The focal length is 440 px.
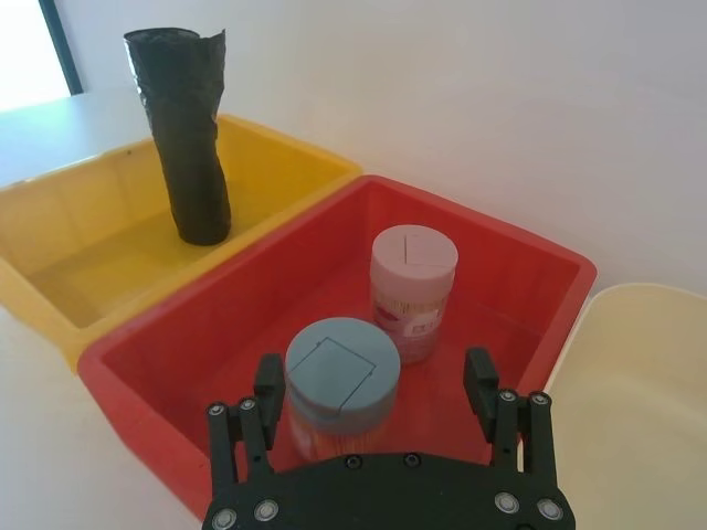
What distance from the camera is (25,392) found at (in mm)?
262

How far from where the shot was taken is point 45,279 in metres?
0.34

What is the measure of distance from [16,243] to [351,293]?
0.25 m

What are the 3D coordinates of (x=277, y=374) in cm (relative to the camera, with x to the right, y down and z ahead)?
(-2.8, 4.0, 15.9)

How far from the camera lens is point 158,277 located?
345mm

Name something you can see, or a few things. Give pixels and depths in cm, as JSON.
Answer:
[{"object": "grey-lidded jar", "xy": [341, 373], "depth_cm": 18.5}]

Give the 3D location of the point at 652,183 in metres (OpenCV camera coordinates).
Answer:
(0.203, -0.056, 0.294)

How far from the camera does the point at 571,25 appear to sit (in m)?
0.28

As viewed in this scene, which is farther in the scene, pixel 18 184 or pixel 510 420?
pixel 18 184

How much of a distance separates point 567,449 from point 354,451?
14.1 centimetres

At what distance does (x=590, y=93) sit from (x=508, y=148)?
0.07 m

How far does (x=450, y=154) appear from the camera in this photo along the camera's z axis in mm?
378

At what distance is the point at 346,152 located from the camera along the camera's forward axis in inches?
17.54

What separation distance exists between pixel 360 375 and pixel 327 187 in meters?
0.20

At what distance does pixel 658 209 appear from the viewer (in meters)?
0.30

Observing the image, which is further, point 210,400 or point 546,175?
point 546,175

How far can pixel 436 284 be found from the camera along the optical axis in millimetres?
249

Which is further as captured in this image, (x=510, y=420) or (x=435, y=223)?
(x=435, y=223)
